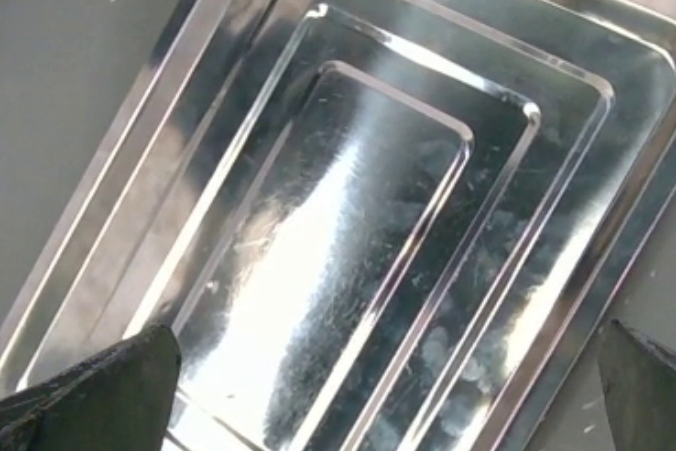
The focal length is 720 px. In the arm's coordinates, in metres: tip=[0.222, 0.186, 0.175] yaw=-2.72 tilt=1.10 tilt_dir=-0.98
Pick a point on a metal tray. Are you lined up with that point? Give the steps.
Metal tray: at (400, 143)
Going straight down, the gripper lands at: (515, 367)
Gap right in the image ≈ -0.050 m
Gap up in the image ≈ 0.102 m
Image right, in the arm's axes = (cos(yaw), sin(yaw)) = (cos(-2.72), sin(-2.72)) = (-0.912, -0.409)
Image up, in the arm's axes = (-sin(yaw), cos(yaw)) = (0.409, -0.912)
Move = gap right × image right + gap up × image up = -0.050 × (-0.912, -0.409) + 0.102 × (0.409, -0.912) = (0.087, -0.073) m
New position = tip + move = (0.222, 0.186) + (0.087, -0.073) = (0.309, 0.113) m
Length of the move = √(0.087² + (-0.073)²) = 0.114 m
Lined up (within 0.02 m)? 0.114 ≥ 0.02, so no
